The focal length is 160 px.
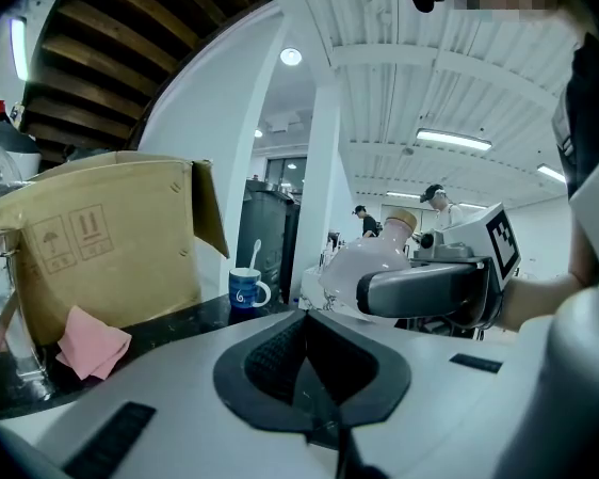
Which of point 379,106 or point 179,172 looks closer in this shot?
point 179,172

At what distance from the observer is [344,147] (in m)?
2.74

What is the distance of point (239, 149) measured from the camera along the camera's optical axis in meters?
0.64

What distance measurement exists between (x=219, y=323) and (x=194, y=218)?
27.1cm

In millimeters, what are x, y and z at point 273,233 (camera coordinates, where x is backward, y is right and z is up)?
(-1099, -180, 43)

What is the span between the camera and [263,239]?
100.7cm

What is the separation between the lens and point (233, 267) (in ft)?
2.41

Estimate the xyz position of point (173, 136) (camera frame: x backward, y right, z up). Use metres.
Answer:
(-0.877, -0.942, 0.747)

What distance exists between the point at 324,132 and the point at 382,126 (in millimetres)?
1579

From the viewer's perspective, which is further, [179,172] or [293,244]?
[293,244]

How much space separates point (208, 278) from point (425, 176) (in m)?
4.88

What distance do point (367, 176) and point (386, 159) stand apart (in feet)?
3.23

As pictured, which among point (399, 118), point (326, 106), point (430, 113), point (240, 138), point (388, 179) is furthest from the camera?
point (388, 179)

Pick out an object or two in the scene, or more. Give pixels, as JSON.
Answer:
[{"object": "bottle", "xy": [373, 258]}]

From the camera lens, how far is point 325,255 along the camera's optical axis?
3.913ft

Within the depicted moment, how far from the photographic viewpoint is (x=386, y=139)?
239.1 centimetres

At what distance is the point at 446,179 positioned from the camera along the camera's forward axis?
313.0 centimetres

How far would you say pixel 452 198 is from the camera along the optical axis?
11.012 ft
